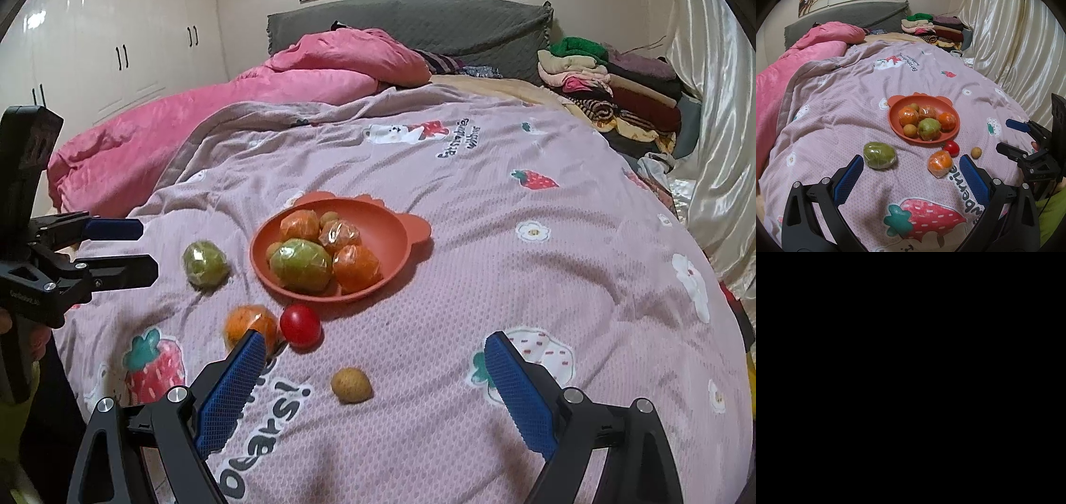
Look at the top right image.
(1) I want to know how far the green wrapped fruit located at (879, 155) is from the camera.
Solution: ~6.6 inches
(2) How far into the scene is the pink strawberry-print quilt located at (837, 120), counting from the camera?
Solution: ~8.7 inches
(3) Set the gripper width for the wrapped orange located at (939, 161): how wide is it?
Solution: ~1.7 inches
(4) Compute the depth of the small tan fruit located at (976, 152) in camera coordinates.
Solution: ~8.2 inches
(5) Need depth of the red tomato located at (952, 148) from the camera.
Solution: ~8.1 inches
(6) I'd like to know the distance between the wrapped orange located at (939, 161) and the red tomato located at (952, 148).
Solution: ~1.7 inches
